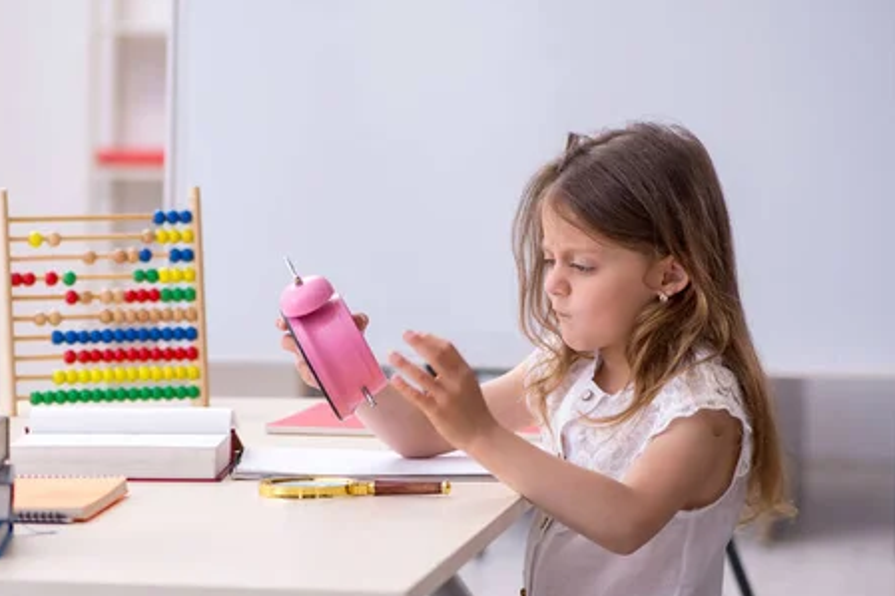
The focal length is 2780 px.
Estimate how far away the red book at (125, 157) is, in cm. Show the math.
Opposite edges: (94, 156), (165, 158)
Real span ≈ 18.2 cm
Apparent span = √((165 - 94)² + (158 - 156)²) = 71 px
Depth = focal length × real span / apparent span = 2780 × 18.2 / 71 = 712.6 cm
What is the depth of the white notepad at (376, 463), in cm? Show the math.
Opposite edges: (237, 463), (477, 463)
Real span ≈ 22.4 cm
Apparent span = 477 - 237 = 240 px
Depth = focal length × real span / apparent span = 2780 × 22.4 / 240 = 259.5 cm
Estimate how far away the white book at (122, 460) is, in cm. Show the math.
Opposite edges: (11, 457), (233, 457)
Real span ≈ 20.3 cm
Apparent span = 233 - 11 = 222 px
Depth = focal length × real span / apparent span = 2780 × 20.3 / 222 = 254.2 cm
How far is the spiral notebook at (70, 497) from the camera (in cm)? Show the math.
Opposite edges: (13, 495), (125, 495)
Real span ≈ 9.6 cm
Apparent span = 125 - 13 = 112 px
Depth = focal length × real span / apparent span = 2780 × 9.6 / 112 = 238.3 cm
